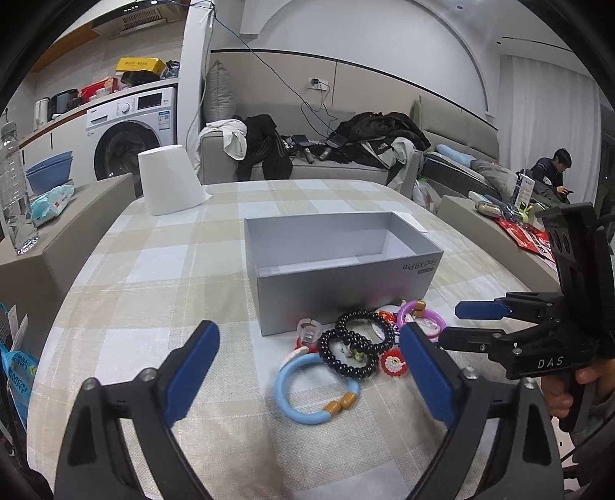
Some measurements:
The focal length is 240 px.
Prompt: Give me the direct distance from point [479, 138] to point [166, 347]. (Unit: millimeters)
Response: My estimate is 3375 mm.

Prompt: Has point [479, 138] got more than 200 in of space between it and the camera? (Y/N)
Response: N.

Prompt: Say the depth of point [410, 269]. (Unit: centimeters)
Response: Looks like 20.5 cm.

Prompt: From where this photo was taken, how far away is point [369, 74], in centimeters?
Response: Close to 153.8 cm.

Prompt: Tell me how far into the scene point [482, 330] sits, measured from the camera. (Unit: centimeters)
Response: It's about 13.1 cm away.

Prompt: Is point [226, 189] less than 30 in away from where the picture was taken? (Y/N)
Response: Y.

